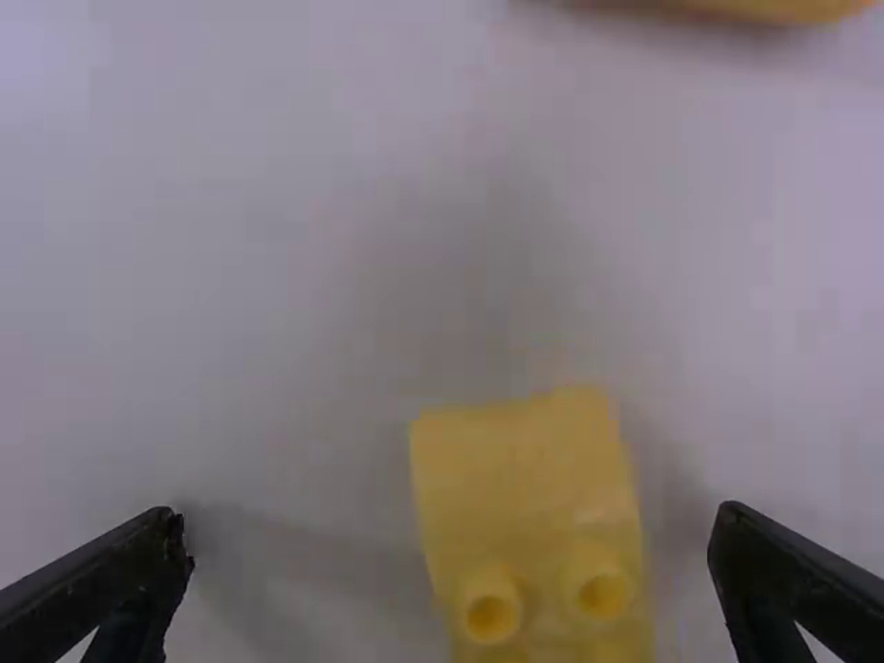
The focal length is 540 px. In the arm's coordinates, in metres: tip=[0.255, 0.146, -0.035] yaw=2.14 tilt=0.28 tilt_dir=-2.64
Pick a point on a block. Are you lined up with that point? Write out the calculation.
Block: at (533, 511)
Spot straight below the gripper: (447, 536)
Gap right in the image ≈ 0.011 m
Gap up in the image ≈ 0.014 m
Image right, in the arm's axes = (cos(yaw), sin(yaw)) = (cos(2.14), sin(2.14)) = (-0.539, 0.842)
Image up, in the arm's axes = (-sin(yaw), cos(yaw)) = (-0.842, -0.539)
Move = gap right * image right + gap up * image up = 0.011 * (-0.539, 0.842) + 0.014 * (-0.842, -0.539) = (-0.018, 0.002) m
Goal = tip + move = (0.255, 0.146) + (-0.018, 0.002) = (0.237, 0.148) m
Distance to move = sqrt((-0.018)^2 + 0.002^2) = 0.018 m
Lined up (within 0.02 m)? 0.018 < 0.02, so yes
